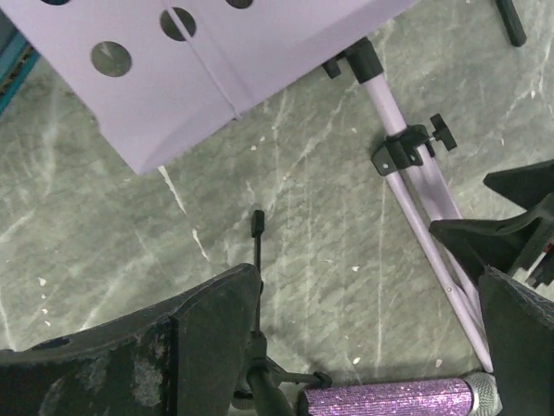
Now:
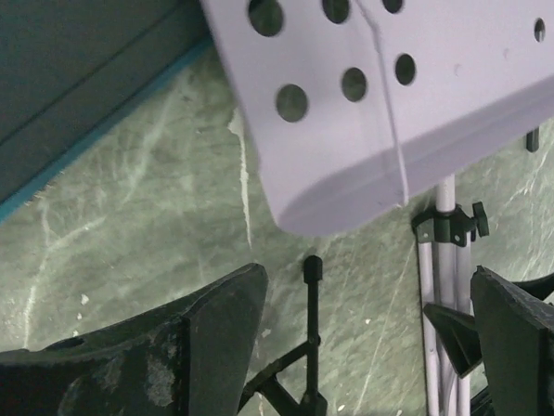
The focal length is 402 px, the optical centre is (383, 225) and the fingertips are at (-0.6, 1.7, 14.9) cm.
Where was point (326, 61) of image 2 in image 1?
[137, 9]
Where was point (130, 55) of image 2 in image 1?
out of view
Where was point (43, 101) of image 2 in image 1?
out of view
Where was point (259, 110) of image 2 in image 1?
[76, 75]
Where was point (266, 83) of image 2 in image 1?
[76, 47]
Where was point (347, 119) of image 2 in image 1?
[184, 59]
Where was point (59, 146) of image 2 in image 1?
out of view
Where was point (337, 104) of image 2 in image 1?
[164, 47]
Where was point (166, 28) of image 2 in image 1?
out of view
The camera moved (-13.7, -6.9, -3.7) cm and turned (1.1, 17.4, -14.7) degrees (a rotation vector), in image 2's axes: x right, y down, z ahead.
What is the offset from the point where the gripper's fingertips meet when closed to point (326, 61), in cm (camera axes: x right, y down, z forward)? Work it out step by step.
In image 1: (137, 9)
Lens distortion: small
Without the rotation = (137, 9) rotated by (-1.1, -17.4, 14.7) degrees = (19, -121)
Parallax in x = 19 - 326 = -307 px
Pixels from centre = 19 - 383 = -364 px
Depth = (focal length * move right - pixels from centre * move ahead) / parallax = (402 * (-13.7) - (-364) * (-3.7)) / (-307) = (-5507.4 - 1346.8) / (-307) = -6854.2 / (-307) = 22.3 cm
Right of the camera = (x - centre x) * depth / focal length = (326 - 383) * 22.3 / 402 = -3.2 cm
Down from the camera = (y - centre y) * depth / focal length = (61 - 225) * 22.3 / 402 = -9.1 cm
Offset = (right, down, depth) - fingertips = (-3.2, -9.1, 22.3) - (-0.6, 1.7, 14.9) = (-2.6, -10.8, 7.4) cm
Would the fingertips close on that exact spot? no
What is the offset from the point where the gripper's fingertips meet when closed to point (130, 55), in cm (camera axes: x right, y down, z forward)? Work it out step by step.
In image 1: out of view, so can't triangulate
Estimated depth ≈ 17.6 cm
Right of the camera ≈ -11.2 cm
Down from the camera ≈ -7.6 cm
Offset = (right, down, depth) - fingertips = (-11.2, -7.6, 17.6) - (-0.6, 1.7, 14.9) = (-10.6, -9.3, 2.7) cm
Would the fingertips close on that exact spot? no
